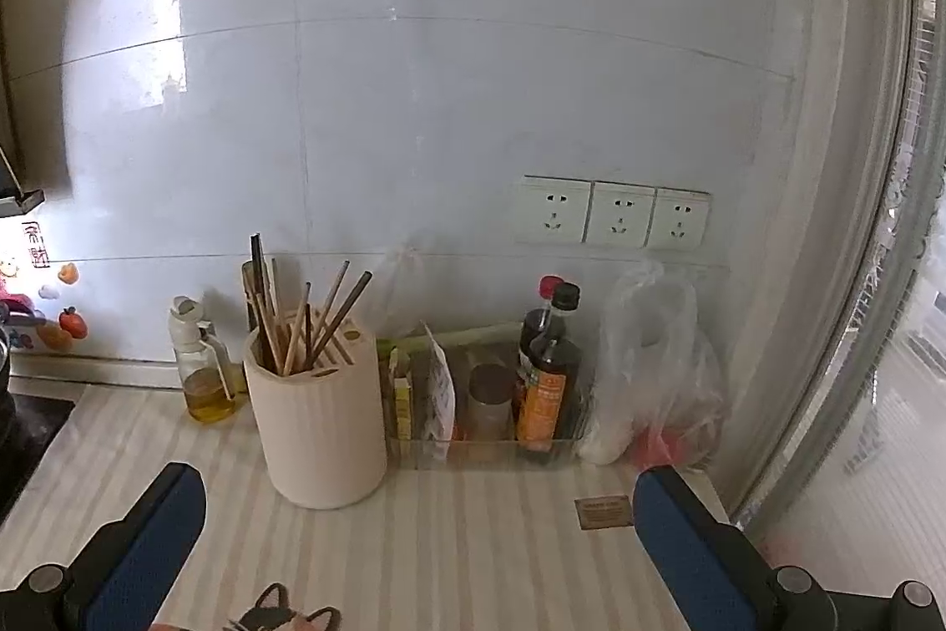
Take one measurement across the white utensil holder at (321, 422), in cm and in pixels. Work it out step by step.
Real span ≈ 15.3 cm
Edge pixels: (257, 425), (381, 409)
Span in pixels = √((381 - 257)² + (425 - 409)²) = 125 px
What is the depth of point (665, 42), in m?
0.567
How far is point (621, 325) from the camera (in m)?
0.659
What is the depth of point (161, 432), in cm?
74.8
